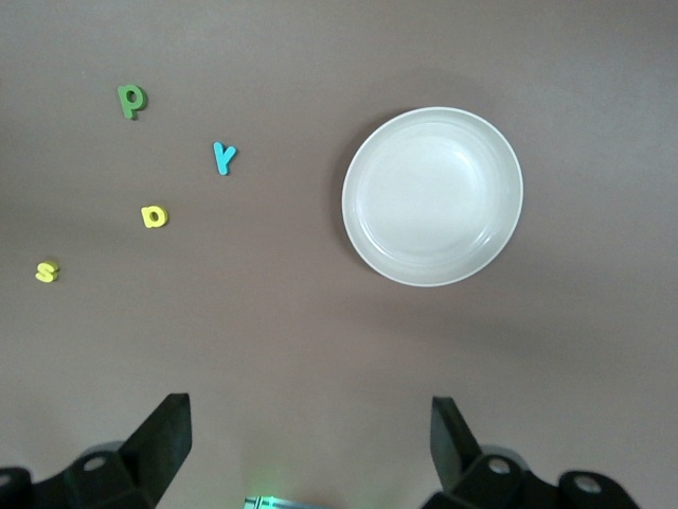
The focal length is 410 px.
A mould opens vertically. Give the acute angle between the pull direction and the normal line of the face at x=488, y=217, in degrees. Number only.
19
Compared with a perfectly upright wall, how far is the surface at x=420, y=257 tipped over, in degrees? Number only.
77
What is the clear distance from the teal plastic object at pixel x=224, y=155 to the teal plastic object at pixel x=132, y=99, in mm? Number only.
79
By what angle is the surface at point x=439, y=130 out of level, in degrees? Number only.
16
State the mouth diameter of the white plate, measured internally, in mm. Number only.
187
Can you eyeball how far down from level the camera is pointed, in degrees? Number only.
72
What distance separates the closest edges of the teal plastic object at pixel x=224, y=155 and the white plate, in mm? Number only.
121
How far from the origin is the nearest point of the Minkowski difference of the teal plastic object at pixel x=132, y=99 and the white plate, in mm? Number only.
224
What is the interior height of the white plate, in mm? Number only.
19
